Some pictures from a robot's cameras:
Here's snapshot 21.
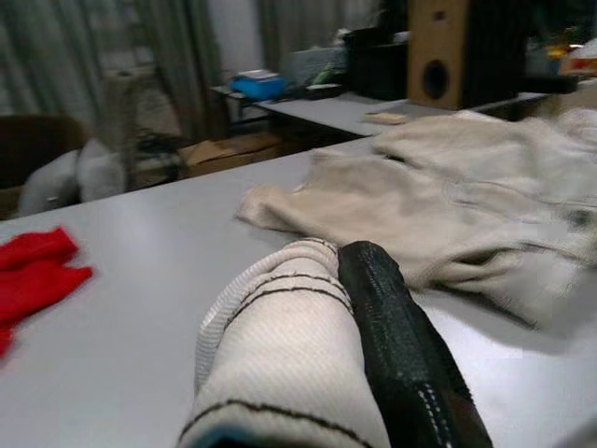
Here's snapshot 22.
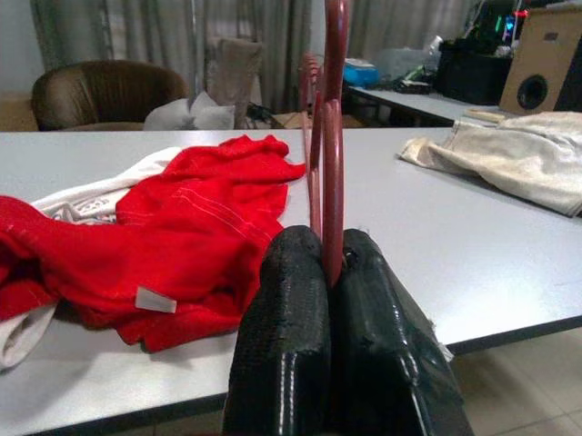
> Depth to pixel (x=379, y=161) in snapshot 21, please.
Relative to the camera, pixel (x=379, y=161) in snapshot 21 sits at a depth of 53.4 cm.
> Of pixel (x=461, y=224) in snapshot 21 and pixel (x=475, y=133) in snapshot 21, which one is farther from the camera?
Depth comparison of pixel (x=475, y=133) in snapshot 21 and pixel (x=461, y=224) in snapshot 21: the farther is pixel (x=475, y=133) in snapshot 21.
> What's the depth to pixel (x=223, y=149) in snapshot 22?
The distance between the lens and pixel (x=223, y=149) in snapshot 22 is 57.7 cm.
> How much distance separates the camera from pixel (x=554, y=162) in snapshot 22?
The distance between the lens and pixel (x=554, y=162) in snapshot 22 is 61.6 cm.
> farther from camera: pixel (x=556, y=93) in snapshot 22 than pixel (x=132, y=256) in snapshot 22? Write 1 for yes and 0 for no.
1
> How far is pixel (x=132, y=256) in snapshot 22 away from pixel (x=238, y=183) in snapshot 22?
Measured point to point, pixel (x=132, y=256) in snapshot 22 and pixel (x=238, y=183) in snapshot 22 are 22.8 cm apart.
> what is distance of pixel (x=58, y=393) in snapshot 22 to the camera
Seen from the camera, pixel (x=58, y=393) in snapshot 22 lies at a depth of 22.1 cm.
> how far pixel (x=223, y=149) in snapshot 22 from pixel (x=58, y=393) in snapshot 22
The distance from pixel (x=223, y=149) in snapshot 22 to pixel (x=58, y=393) in snapshot 22 is 41.5 cm.
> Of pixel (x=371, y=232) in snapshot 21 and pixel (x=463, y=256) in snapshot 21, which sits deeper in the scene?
Comparing how far pixel (x=371, y=232) in snapshot 21 and pixel (x=463, y=256) in snapshot 21 are from the camera, the farther is pixel (x=371, y=232) in snapshot 21.
